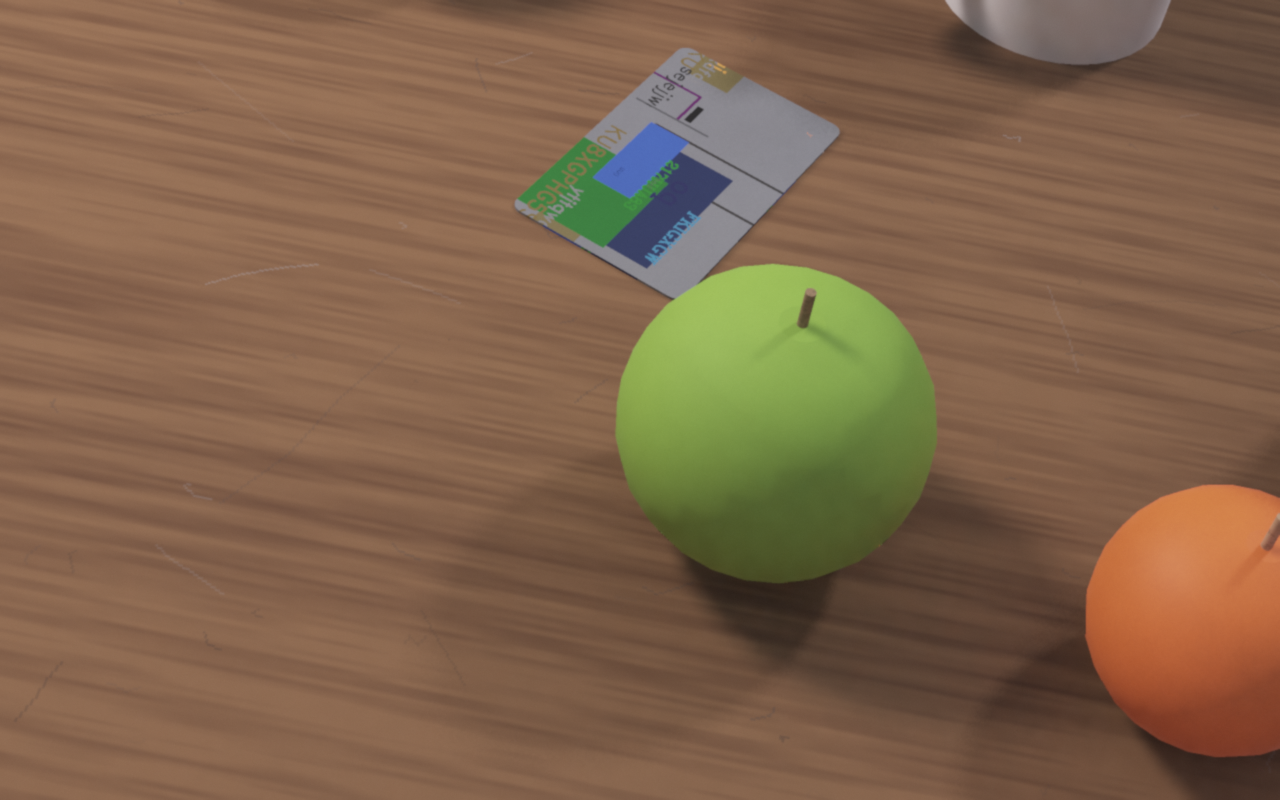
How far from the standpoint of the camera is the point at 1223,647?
0.455 metres

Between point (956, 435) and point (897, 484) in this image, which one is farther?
point (956, 435)

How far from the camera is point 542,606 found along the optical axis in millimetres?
497

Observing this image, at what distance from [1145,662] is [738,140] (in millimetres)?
206

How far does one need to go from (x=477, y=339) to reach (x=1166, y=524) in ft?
0.581

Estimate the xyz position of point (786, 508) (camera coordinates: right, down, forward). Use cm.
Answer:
(3.1, 2.3, 46.5)

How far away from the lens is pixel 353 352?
53.9cm

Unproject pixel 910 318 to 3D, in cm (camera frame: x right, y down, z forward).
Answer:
(7.1, -2.1, 57.0)

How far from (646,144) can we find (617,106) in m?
0.016

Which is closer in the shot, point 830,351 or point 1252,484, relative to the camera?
point 830,351

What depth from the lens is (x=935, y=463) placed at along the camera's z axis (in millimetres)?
539

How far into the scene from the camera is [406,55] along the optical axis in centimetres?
61.2

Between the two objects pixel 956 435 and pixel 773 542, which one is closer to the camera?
pixel 773 542

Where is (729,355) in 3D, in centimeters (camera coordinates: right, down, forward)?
(1.9, -1.0, 46.7)

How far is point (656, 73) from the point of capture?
619 mm

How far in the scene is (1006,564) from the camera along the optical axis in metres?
0.521

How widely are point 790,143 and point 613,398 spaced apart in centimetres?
10.9

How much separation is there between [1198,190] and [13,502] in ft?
1.096

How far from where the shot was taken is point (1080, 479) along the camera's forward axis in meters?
0.542

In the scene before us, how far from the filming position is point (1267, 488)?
0.547m

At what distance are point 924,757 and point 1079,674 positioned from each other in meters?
0.046
